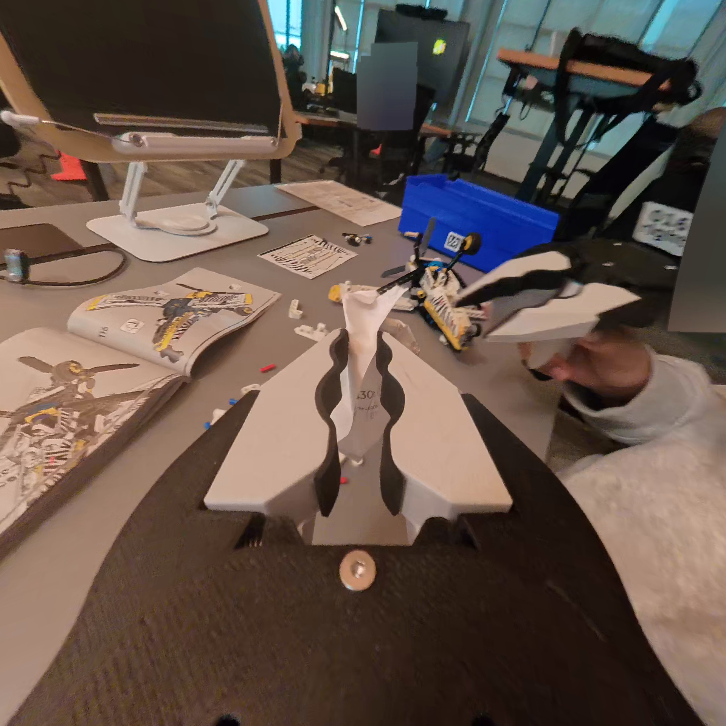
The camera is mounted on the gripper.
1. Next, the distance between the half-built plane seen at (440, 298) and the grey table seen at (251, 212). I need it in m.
0.453 m
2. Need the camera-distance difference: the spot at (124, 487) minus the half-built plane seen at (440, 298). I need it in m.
-0.179 m
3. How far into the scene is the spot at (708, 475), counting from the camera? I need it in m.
0.237 m
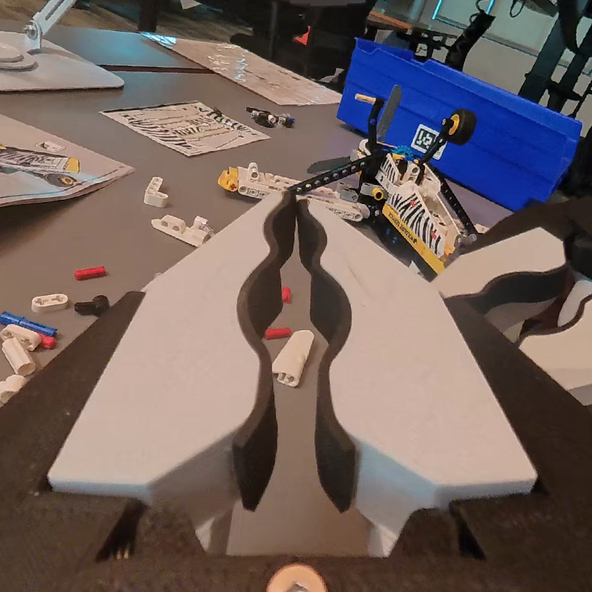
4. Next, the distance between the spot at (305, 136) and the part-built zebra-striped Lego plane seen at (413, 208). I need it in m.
0.273 m
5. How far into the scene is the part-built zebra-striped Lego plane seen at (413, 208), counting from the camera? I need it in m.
0.363 m
